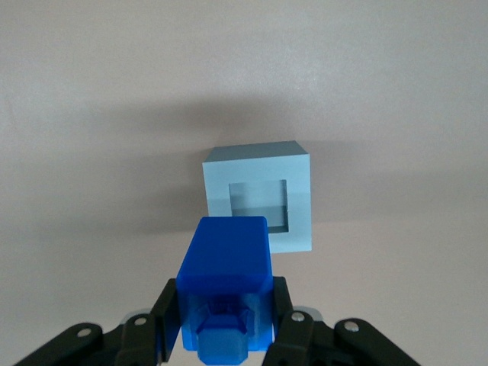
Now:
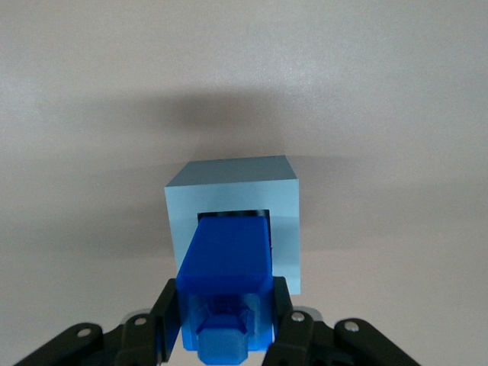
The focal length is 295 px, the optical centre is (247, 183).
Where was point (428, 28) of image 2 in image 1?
[412, 32]
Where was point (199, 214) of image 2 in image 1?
[230, 185]
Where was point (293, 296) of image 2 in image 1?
[303, 263]
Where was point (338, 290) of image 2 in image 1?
[342, 258]
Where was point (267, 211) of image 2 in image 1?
[284, 181]
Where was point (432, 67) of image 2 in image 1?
[417, 64]
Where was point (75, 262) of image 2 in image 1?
[115, 237]
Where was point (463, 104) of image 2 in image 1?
[444, 94]
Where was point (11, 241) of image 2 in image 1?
[60, 219]
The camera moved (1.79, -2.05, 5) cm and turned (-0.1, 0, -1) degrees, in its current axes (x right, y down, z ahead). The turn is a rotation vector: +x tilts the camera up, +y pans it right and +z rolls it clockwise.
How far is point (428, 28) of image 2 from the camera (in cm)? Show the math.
Same point in image 1: (412, 32)
Lens distortion: small
Without the rotation = (412, 32) rotated by (0.1, 0, 1) degrees = (415, 34)
Disparity in x = 415 - 428 = -13 px
Pixels from centre = 415 - 247 = 168 px
Depth = (focal length · move right - pixels from centre · move ahead) / disparity = (295 · 1.79 - 168 · 5) / (-13) = (528.05 - 840) / (-13) = -311.95 / (-13) = 24.0 cm
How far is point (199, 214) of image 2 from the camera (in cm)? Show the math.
Same point in image 1: (230, 185)
Lens distortion: small
Without the rotation = (230, 185) rotated by (0.1, 0, 1) degrees = (230, 184)
Disparity in x = 230 - 199 = 31 px
Pixels from centre = 230 - 247 = -17 px
Depth = (focal length · move right - pixels from centre · move ahead) / disparity = (295 · 1.79 - (-17) · 5) / 31 = (528.05 - (-85)) / 31 = 613.05 / 31 = 19.8 cm
